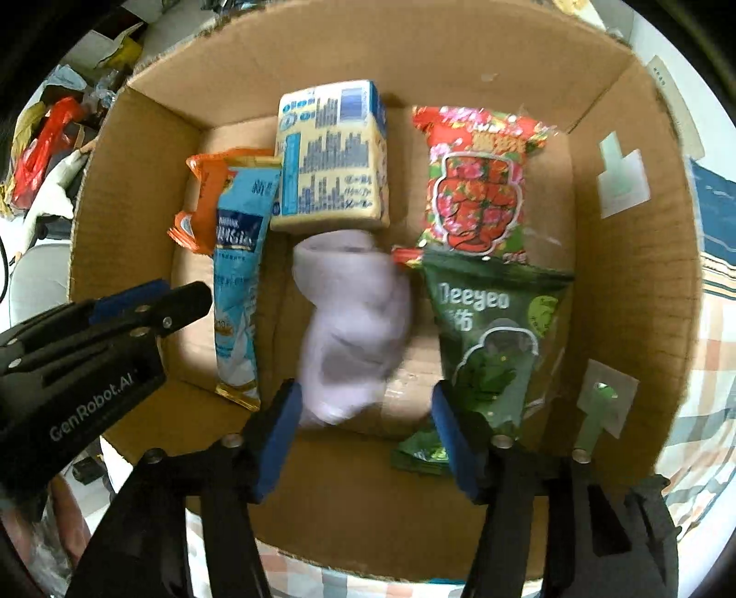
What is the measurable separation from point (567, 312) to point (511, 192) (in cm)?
8.7

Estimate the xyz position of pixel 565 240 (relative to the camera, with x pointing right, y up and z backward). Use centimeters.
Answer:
(12.7, 4.5, -14.6)

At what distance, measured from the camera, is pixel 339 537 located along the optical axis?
9.1cm

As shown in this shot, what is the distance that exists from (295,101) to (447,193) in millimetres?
106

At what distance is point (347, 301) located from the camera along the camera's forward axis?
13.9cm

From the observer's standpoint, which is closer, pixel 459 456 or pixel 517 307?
pixel 459 456

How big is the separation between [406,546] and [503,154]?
19.1cm

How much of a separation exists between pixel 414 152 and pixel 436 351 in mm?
125

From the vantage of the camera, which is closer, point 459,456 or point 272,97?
point 459,456

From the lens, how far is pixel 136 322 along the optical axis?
8.2 cm

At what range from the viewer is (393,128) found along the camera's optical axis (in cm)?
16.2

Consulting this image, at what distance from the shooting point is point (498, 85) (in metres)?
0.117

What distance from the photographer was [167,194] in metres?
0.182

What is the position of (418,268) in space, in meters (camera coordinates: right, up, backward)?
(0.026, 0.021, -0.140)

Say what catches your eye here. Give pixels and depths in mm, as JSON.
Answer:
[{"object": "lilac cloth", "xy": [351, 331], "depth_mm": 140}]

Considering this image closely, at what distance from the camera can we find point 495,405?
0.369 ft

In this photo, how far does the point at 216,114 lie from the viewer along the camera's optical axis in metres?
0.170

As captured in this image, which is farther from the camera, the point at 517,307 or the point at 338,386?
the point at 338,386
